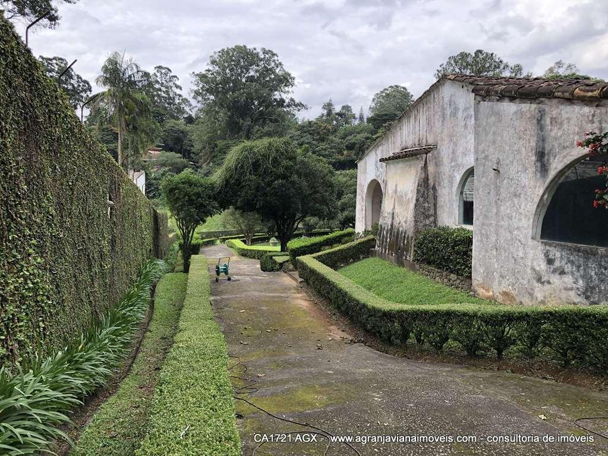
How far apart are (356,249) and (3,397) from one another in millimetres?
14742

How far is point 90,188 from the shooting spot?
22.1 ft

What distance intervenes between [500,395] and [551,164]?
4.67 m

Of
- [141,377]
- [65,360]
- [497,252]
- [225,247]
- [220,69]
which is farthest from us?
[220,69]

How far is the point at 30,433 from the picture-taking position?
308 cm

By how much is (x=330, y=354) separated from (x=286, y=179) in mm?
17602

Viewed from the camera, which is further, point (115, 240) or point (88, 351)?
point (115, 240)

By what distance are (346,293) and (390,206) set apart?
271 inches

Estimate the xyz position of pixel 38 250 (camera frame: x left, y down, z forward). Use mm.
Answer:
(2867, 244, 4517)

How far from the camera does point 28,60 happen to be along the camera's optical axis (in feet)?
14.5

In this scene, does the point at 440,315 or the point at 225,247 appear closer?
the point at 440,315

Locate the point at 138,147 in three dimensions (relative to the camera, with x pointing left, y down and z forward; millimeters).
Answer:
(12777, -6250, 32289)

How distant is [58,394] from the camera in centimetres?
368

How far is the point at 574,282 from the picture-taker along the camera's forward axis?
700 cm

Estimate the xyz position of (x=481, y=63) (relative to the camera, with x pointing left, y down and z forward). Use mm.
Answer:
(-21997, -20383, 51673)

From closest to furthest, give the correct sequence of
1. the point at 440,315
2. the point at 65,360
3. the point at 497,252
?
the point at 65,360
the point at 440,315
the point at 497,252

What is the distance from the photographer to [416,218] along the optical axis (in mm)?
13216

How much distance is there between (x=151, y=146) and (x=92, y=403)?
33.8 m

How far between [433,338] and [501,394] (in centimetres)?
231

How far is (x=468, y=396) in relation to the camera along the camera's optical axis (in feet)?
15.2

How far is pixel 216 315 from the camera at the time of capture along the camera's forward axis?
10.3 m

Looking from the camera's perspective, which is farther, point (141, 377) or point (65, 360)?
point (141, 377)

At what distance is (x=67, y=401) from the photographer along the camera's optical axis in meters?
4.05
